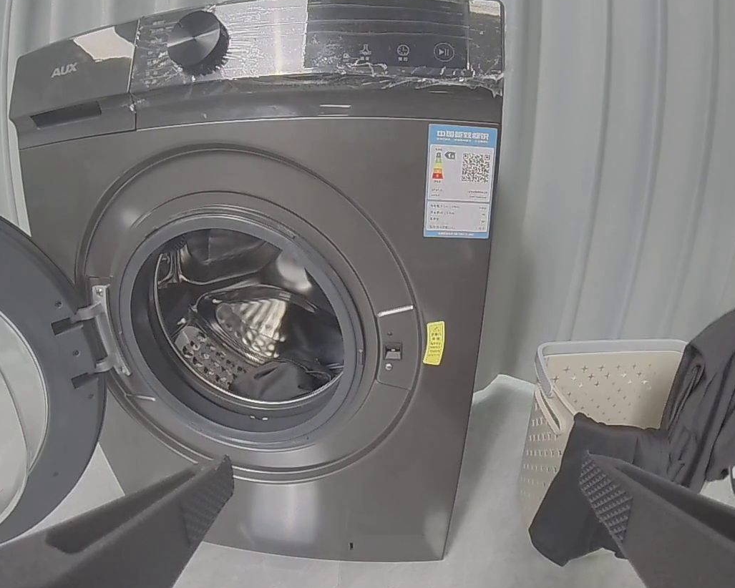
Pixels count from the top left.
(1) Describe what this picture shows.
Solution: A dark grey front-loading washing machine stands with its door open, next to a light-coloured basket with dark cloth draped over it, and two black gripper fingers reach in from the bottom.
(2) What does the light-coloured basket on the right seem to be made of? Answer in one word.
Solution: Plastic
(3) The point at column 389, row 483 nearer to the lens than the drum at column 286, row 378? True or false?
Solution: True
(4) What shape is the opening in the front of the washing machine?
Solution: Round
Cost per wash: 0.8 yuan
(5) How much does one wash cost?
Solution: 0.8 yuan
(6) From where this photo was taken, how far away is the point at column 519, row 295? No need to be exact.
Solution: 103 cm
